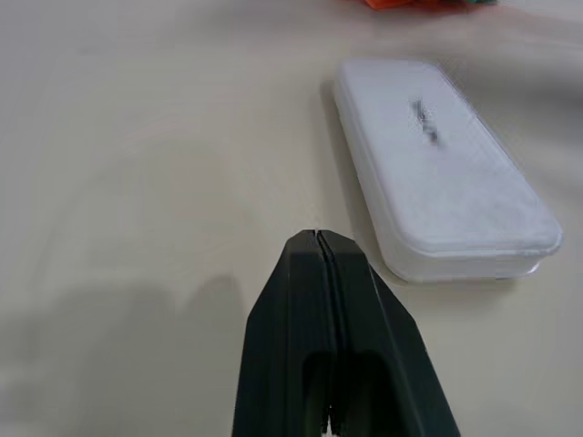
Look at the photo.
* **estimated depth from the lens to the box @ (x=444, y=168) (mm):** 164
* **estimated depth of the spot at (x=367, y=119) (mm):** 190
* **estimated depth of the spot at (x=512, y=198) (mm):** 153
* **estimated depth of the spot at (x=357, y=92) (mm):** 208
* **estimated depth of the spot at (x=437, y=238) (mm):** 138
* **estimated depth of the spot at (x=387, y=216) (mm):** 150
